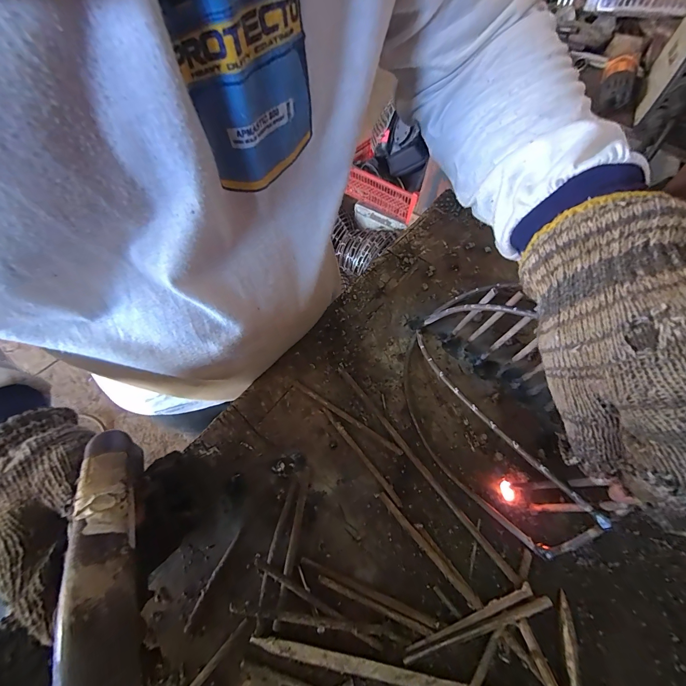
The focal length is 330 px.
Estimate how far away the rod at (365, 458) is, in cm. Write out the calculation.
Edge pixels: (324, 408), (401, 506)
Real size ≈ 10.9 cm
Size in pixels = √((401 - 324)² + (506 - 408)²) = 125 px
Depth = focal length · real size / size in pixels = 330 · 10.9 / 125 = 28.8 cm
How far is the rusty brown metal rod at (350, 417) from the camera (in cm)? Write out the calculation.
Edge pixels: (294, 383), (403, 454)
Real size ≈ 11.9 cm
Size in pixels = √((403 - 294)² + (454 - 383)²) = 130 px
Depth = focal length · real size / size in pixels = 330 · 11.9 / 130 = 30.2 cm
